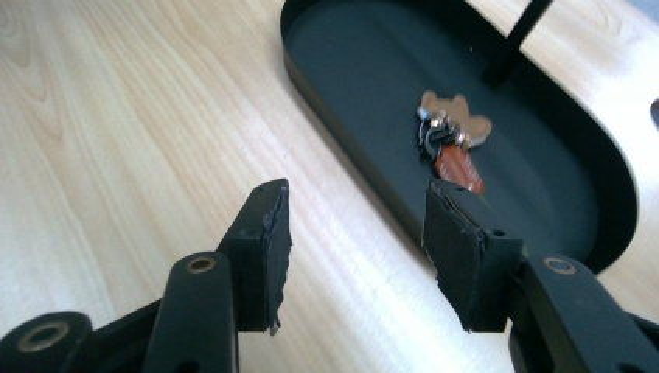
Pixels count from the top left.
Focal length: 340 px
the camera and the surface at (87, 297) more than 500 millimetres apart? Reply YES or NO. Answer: NO
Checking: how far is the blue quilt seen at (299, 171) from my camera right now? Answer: blue quilt not found
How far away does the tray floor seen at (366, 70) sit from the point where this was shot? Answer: ~277 millimetres
